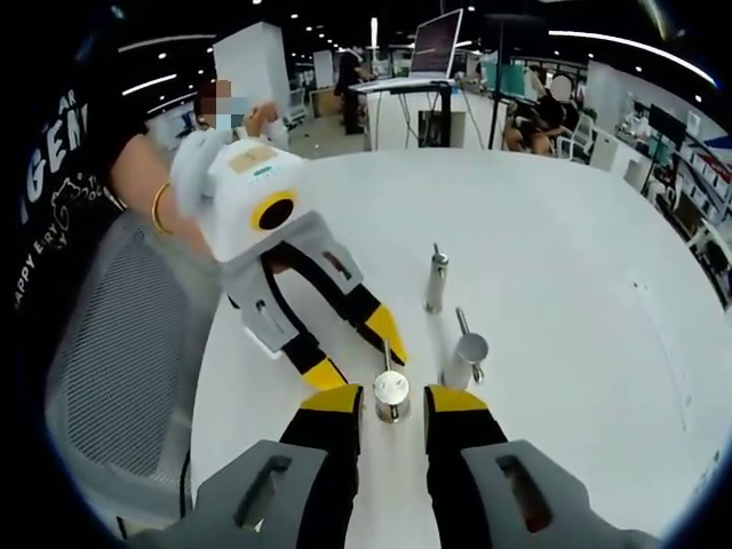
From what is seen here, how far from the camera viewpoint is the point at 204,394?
0.171 m

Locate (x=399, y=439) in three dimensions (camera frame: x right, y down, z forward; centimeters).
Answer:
(1.4, 11.9, 15.1)

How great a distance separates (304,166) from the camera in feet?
0.362

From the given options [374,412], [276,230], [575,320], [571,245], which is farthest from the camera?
[571,245]

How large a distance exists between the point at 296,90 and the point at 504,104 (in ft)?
10.901

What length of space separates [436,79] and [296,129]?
4.495m

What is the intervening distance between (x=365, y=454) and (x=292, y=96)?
4.376m

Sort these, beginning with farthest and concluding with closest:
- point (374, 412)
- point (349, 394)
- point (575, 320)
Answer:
point (575, 320) → point (374, 412) → point (349, 394)

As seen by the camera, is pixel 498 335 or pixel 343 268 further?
pixel 498 335

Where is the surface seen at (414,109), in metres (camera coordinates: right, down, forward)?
(0.269, -1.366, 1.589)

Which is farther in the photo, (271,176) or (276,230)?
(276,230)

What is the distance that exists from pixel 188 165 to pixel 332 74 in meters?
5.231

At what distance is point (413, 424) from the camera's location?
0.519 feet

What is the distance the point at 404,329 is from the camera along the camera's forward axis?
0.703ft

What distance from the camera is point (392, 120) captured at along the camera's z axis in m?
1.697

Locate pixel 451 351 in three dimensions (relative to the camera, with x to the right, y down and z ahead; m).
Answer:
(0.060, 0.063, 0.197)

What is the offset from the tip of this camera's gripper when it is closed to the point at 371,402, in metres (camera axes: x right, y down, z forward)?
(-0.012, 0.034, 0.047)

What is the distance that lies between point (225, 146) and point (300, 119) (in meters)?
4.357

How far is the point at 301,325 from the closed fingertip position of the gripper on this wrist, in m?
0.068

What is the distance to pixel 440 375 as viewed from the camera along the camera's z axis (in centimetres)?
18.3

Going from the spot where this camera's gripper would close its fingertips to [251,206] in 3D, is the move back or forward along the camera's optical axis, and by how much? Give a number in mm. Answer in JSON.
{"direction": "back", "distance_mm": 26}

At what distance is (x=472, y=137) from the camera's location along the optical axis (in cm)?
175.2

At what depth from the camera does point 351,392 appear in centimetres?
9.6

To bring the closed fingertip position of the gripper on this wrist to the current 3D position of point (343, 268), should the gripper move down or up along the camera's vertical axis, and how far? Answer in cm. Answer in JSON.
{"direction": "up", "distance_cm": 7.0}

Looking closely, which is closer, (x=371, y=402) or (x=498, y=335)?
(x=371, y=402)

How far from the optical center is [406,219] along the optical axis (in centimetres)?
32.6

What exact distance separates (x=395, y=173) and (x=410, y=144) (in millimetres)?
1724
